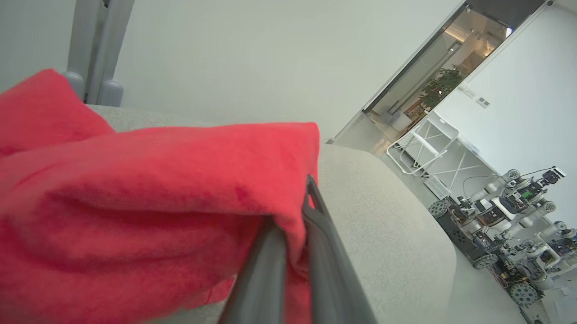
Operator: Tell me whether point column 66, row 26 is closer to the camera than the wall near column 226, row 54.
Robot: Yes
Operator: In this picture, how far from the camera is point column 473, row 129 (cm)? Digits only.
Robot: 303
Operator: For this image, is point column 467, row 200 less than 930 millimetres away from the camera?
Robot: No
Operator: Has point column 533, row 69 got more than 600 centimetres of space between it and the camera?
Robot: No
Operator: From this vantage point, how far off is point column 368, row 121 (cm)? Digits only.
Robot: 429
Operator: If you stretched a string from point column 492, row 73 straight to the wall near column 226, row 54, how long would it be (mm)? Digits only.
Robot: 3883
